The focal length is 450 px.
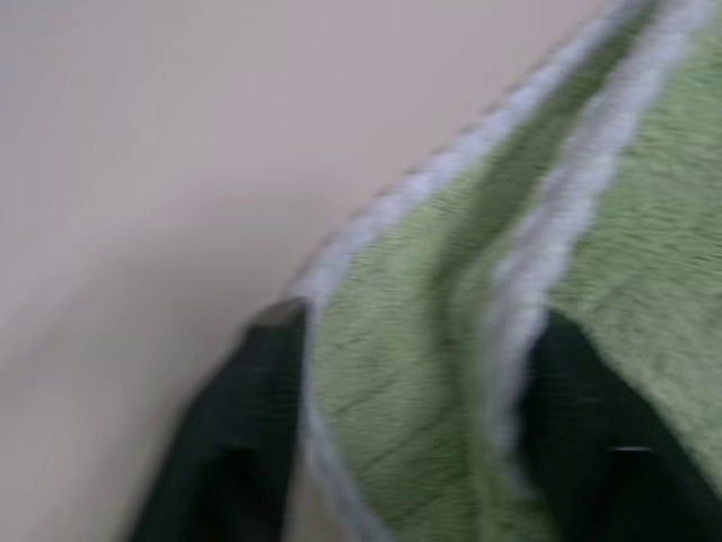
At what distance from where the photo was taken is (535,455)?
70 mm

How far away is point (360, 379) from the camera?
105 mm

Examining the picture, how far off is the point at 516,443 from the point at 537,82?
0.090m

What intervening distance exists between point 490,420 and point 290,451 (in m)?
0.037

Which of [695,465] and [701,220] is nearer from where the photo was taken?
[695,465]

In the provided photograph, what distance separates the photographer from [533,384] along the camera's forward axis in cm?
7.1

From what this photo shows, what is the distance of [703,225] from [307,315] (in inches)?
3.39

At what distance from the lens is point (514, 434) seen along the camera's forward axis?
0.077 metres

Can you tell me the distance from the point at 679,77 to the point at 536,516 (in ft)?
0.339

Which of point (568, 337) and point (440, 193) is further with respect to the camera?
point (440, 193)

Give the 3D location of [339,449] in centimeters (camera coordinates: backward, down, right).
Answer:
(-10.1, 4.0, -0.5)

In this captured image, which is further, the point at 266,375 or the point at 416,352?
the point at 416,352

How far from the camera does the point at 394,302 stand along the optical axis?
110 mm

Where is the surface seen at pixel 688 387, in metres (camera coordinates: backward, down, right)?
(-0.087, 0.023, 0.065)

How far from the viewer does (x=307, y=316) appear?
0.305 ft

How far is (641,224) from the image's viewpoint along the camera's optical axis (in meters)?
0.095

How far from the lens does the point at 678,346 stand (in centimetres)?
8.9

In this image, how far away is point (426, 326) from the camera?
10.6 centimetres

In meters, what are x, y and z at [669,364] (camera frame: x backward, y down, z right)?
(-0.089, 0.018, 0.062)

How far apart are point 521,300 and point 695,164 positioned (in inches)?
2.19
